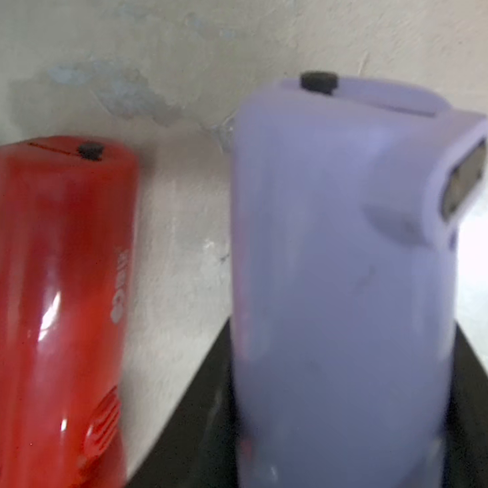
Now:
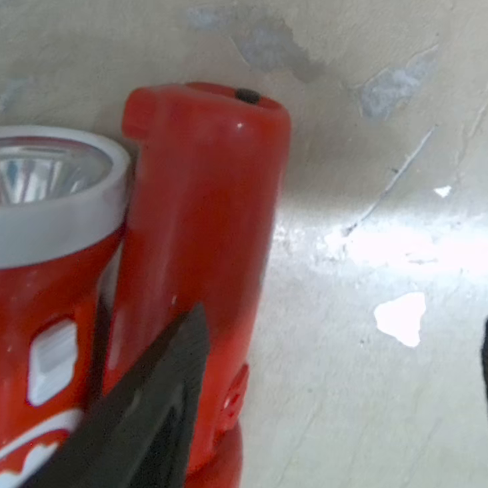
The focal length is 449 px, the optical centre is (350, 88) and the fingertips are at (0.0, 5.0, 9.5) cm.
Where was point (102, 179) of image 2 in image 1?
out of view
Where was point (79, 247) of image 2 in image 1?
out of view
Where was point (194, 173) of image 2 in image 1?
[35, 229]
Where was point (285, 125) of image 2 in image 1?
[130, 174]
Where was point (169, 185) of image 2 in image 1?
[13, 240]
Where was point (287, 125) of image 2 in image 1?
[132, 173]
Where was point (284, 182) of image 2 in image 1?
[145, 223]
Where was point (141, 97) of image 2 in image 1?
out of view
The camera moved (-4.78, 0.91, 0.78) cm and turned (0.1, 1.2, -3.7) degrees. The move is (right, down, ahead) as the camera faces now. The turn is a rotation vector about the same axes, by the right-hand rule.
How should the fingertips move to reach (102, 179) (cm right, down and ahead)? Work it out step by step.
Match in image 1: out of view, so can't triangulate
Depth ~ 10.8 cm
Right of the camera ~ -6.0 cm
Down from the camera ~ 2.0 cm
From the fingertips = (right, down, depth) - fingertips = (-6.0, 2.0, 10.8) - (0.0, 5.0, 9.5) = (-6.0, -3.0, 1.3) cm
Between the fingers? no
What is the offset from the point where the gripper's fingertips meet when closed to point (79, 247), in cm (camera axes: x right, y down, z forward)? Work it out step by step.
Match in image 1: out of view, so can't triangulate
Depth ~ 9.8 cm
Right of the camera ~ -5.9 cm
Down from the camera ~ 3.2 cm
From the fingertips = (right, down, depth) - fingertips = (-5.9, 3.2, 9.8) - (0.0, 5.0, 9.5) = (-5.9, -1.8, 0.3) cm
Between the fingers? no
